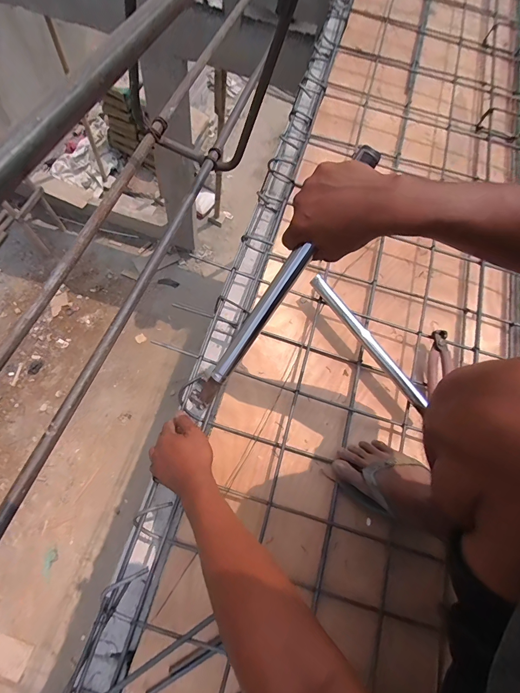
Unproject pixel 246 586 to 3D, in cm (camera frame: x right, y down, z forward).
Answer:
(-1.2, 22.0, 30.3)

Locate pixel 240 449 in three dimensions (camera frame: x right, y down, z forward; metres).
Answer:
(-0.035, 0.188, 0.607)

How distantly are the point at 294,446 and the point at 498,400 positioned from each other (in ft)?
1.442

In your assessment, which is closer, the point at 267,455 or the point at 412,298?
the point at 267,455

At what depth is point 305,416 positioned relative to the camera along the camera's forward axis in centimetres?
66.0

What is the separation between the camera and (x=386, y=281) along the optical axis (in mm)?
784

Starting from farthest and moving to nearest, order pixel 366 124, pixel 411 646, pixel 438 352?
pixel 366 124 → pixel 438 352 → pixel 411 646

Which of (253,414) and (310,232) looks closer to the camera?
(310,232)

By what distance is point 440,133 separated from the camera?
956 mm

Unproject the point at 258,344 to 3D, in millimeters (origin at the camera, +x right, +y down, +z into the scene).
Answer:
(-3, -3, 693)

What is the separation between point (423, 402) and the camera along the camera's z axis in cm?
62.3

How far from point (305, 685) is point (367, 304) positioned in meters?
0.666

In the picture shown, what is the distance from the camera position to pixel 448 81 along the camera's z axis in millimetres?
1093

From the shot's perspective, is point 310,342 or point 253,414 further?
point 310,342

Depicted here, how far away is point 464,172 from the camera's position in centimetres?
94.3

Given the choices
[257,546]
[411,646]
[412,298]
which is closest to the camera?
[257,546]

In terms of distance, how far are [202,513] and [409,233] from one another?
37.7 cm

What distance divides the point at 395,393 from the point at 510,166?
0.775 m

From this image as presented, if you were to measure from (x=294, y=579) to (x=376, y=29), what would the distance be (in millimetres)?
1579

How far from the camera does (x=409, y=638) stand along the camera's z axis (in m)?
0.531

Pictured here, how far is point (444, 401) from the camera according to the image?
0.247 m

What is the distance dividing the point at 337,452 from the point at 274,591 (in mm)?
332

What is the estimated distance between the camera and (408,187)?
1.084 ft
